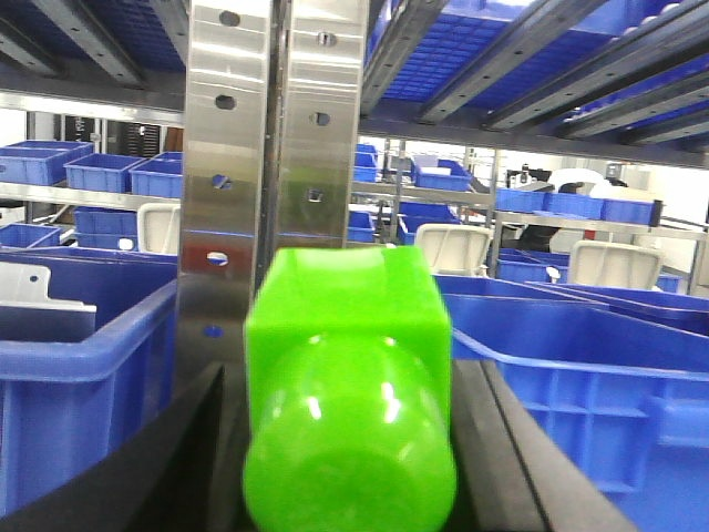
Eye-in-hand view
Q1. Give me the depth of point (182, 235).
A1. 35.0 cm

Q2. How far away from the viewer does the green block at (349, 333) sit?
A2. 8.6 cm

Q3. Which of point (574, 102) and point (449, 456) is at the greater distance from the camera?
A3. point (574, 102)

